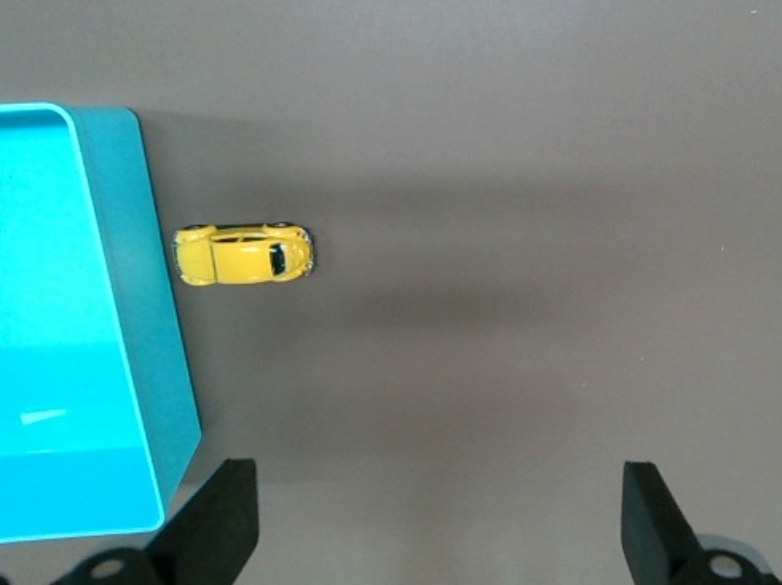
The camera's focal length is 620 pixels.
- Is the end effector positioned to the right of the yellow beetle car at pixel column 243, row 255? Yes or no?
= yes
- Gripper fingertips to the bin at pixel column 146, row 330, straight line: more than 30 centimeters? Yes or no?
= yes
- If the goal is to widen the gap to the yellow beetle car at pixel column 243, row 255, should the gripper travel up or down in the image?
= down
